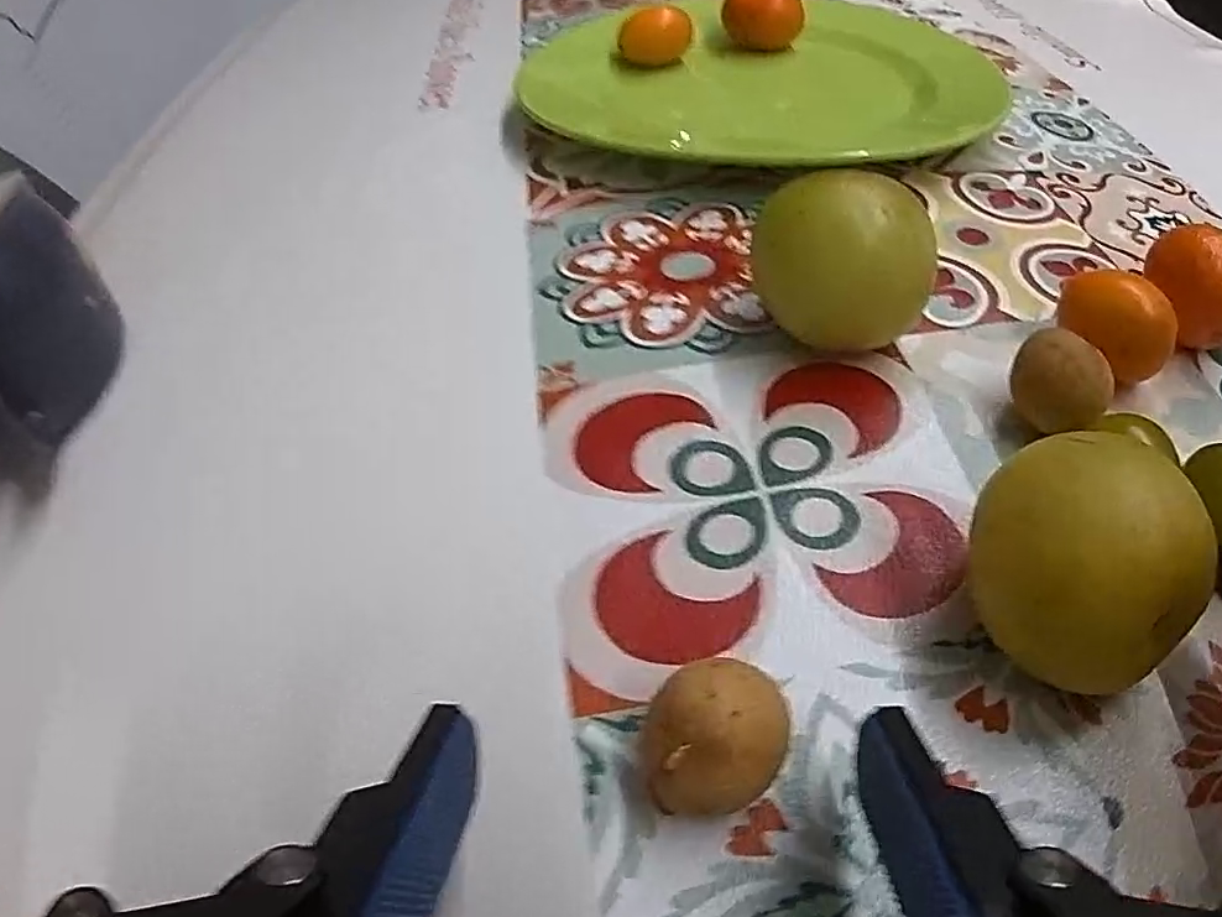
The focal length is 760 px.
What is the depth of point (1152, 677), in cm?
13.9
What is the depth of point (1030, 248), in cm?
22.7
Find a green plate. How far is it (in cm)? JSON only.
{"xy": [870, 83], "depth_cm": 30.0}
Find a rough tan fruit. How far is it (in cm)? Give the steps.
Location: (719, 720)
Edges: (640, 736), (789, 736)
Size in pixels = 789 - 640 = 149 px
Actual size ≈ 2.5 cm
Distance from the camera = focal length * actual size / size in pixels = 760 * 2.5 / 149 = 12.8 cm
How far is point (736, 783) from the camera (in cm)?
12.0
